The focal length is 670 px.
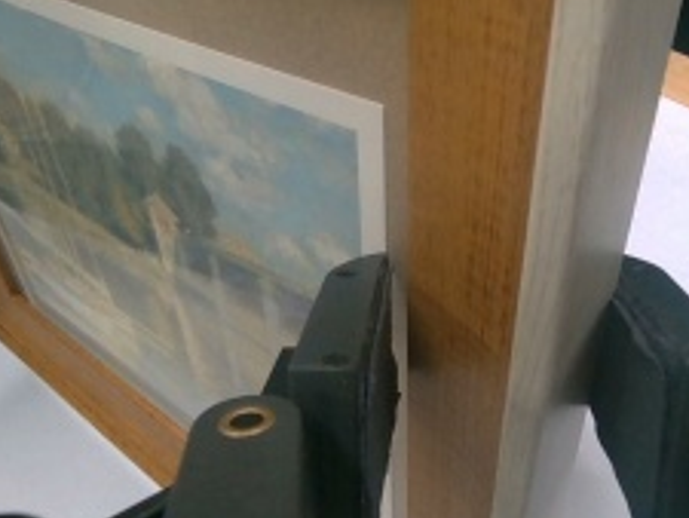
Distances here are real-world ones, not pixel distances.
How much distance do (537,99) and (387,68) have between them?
0.029 meters

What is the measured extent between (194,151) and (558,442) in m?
0.098

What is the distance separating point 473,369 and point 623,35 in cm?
4.4

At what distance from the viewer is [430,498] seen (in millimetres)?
101

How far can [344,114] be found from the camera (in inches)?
3.83

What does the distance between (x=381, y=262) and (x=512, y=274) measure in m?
0.025

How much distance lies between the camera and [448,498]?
9.7cm

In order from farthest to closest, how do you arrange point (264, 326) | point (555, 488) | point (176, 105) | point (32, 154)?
point (32, 154)
point (264, 326)
point (176, 105)
point (555, 488)

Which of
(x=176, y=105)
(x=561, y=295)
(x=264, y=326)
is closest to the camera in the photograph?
(x=561, y=295)

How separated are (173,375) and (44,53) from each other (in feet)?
0.327

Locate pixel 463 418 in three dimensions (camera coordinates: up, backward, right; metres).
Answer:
(-0.021, -0.088, 0.016)

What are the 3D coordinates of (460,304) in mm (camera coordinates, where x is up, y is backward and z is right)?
(-6, -81, 14)

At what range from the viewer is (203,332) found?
0.191m

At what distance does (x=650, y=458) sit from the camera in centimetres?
7.0

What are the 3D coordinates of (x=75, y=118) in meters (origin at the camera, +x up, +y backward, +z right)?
(0.038, -0.190, -0.072)

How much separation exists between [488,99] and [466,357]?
0.110 ft

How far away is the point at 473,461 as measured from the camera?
90 millimetres

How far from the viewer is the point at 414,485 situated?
0.106 meters

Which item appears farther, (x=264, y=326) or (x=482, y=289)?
(x=264, y=326)

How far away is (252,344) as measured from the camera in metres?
0.174

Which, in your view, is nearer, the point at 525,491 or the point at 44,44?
the point at 525,491

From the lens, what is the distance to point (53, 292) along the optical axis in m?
0.264

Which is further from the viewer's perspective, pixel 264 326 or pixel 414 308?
pixel 264 326
